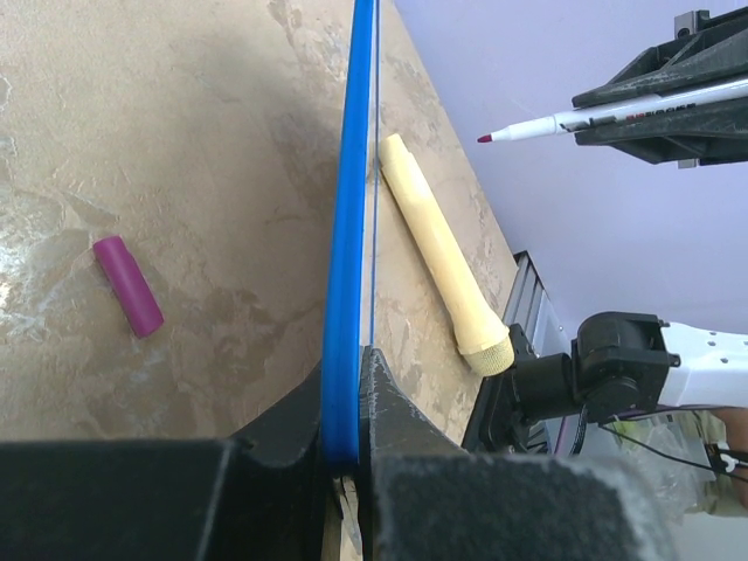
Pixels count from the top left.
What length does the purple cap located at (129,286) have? 42 mm
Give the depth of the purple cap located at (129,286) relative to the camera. 182 mm
